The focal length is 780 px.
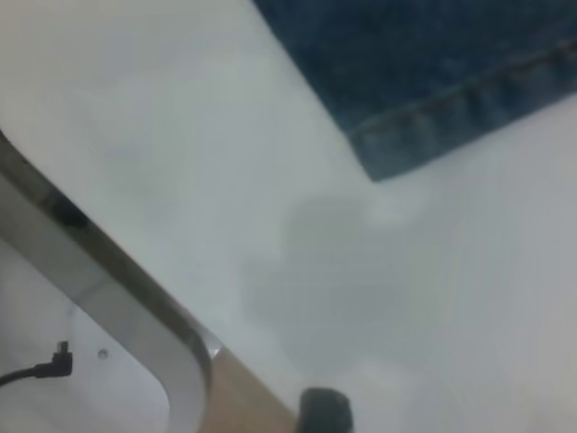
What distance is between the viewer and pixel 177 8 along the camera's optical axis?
0.804 feet

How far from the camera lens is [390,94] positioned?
248mm

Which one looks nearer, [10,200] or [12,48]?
[12,48]

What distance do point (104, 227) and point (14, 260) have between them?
32.3 cm

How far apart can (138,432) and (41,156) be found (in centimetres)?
37.1

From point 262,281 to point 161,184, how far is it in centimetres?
4.7

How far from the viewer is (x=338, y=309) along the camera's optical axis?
266mm

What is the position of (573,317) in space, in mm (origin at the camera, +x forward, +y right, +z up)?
(263, 94, -33)

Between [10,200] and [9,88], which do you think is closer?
[9,88]

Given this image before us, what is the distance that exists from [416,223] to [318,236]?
0.032 m

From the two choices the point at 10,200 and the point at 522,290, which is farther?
the point at 10,200

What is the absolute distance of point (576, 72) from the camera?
243 millimetres

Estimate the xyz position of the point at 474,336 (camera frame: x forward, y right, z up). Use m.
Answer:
(0.266, 0.063, -0.041)

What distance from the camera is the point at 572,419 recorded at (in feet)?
0.892

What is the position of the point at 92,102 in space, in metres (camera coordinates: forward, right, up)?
(0.253, -0.063, 0.037)

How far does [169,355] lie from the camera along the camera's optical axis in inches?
22.25

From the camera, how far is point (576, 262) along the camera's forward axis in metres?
0.258

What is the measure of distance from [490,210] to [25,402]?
0.437 m

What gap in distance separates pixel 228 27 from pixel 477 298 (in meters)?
0.120

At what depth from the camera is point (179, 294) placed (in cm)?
26.5

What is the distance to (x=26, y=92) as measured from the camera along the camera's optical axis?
0.829ft
